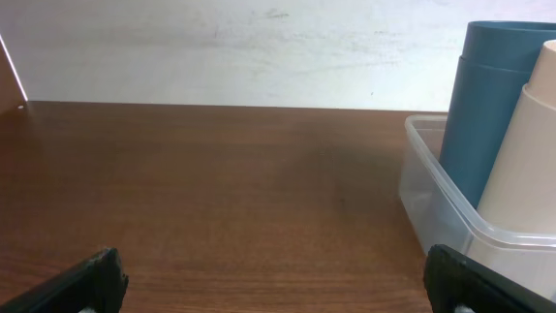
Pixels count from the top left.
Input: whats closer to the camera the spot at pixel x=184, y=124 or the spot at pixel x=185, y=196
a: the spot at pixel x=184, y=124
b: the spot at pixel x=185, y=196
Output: b
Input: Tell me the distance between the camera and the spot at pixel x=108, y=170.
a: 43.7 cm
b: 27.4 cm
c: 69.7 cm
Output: a
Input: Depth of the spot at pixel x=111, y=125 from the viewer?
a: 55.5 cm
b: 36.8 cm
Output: a
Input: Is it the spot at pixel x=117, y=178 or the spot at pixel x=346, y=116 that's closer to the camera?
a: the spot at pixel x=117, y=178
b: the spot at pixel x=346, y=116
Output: a
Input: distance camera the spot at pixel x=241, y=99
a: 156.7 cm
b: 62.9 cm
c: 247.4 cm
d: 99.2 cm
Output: b
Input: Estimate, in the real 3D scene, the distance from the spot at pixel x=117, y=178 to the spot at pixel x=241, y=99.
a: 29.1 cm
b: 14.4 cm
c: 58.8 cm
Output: a
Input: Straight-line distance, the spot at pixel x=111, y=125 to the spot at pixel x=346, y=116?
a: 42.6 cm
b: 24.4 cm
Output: a
